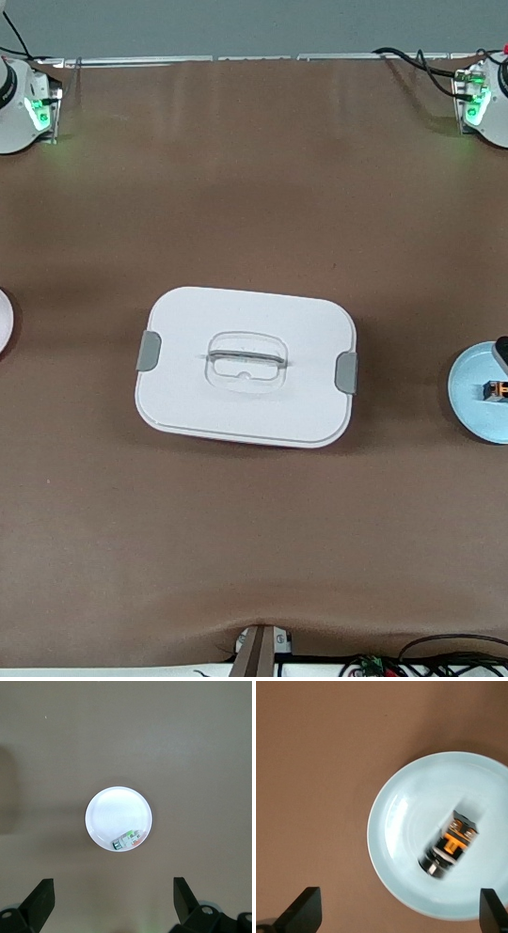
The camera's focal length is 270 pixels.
The distance from the gripper fingertips to the orange switch at [448, 844] is what?
Answer:
11.1 centimeters
